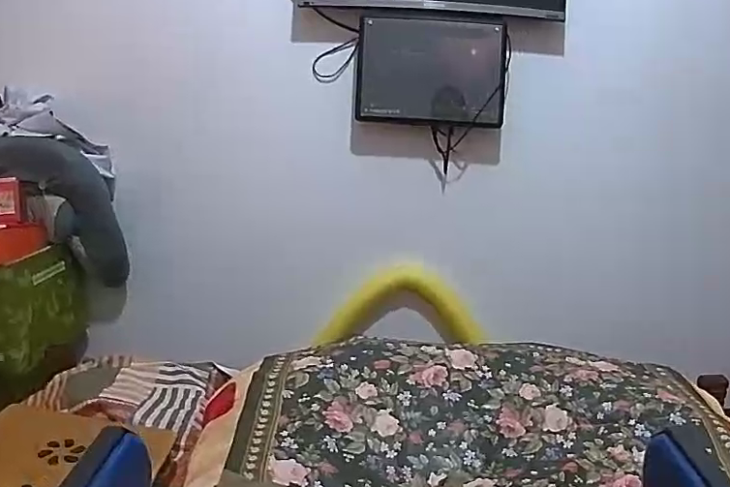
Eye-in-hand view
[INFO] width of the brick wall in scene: No brick wall visible
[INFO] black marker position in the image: Not in view
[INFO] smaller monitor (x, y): (431, 72)
